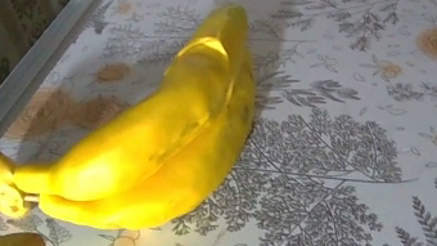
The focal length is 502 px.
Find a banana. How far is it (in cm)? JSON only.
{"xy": [133, 135], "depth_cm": 21.9}
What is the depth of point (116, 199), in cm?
22.6
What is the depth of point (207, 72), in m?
0.253
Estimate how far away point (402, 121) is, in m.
0.305
